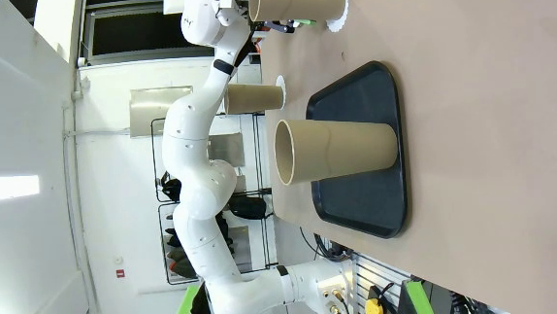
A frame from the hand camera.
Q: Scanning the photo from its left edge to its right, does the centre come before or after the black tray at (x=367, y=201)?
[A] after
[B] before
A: B
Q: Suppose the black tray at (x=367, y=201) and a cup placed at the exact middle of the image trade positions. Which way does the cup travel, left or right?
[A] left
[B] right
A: B
